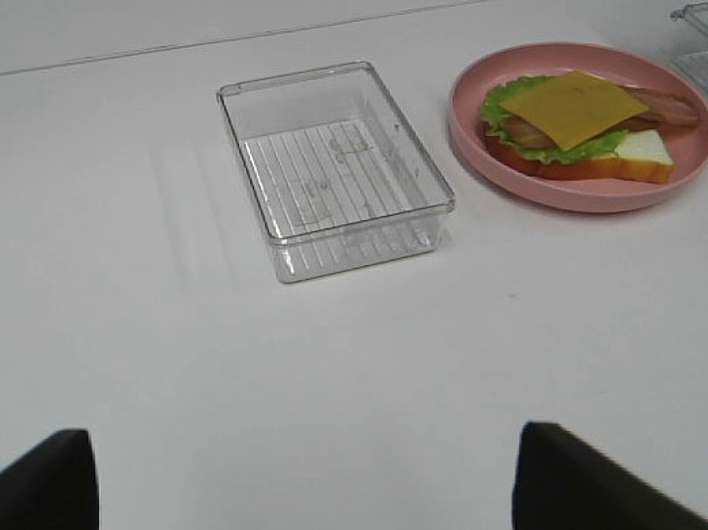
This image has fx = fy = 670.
Longest visible extent of the sandwich? Reply in plain English.
At its longest, the sandwich measures roughly 15.0 cm.

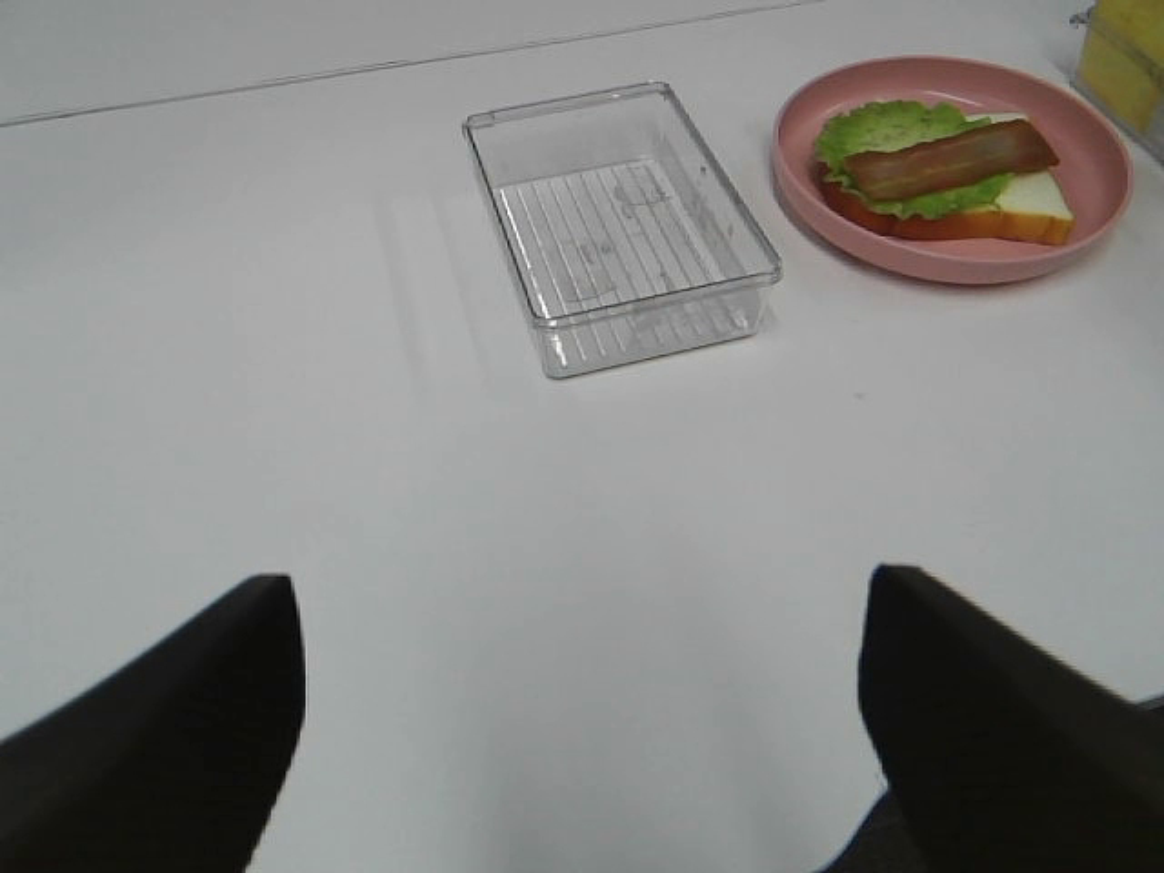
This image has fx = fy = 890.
Longest visible extent of the bacon strip? Reply in plain English.
At its longest, the bacon strip measures roughly 12.1 cm.

